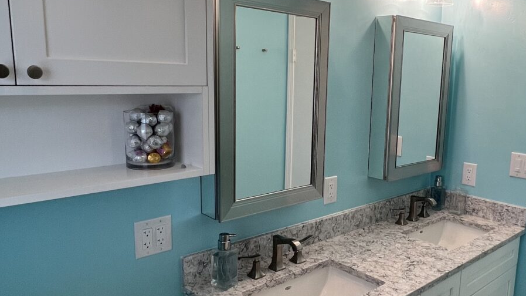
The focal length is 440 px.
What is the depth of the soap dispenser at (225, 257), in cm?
152.7
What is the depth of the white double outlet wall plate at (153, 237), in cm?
143.5
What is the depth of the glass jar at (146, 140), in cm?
126.6
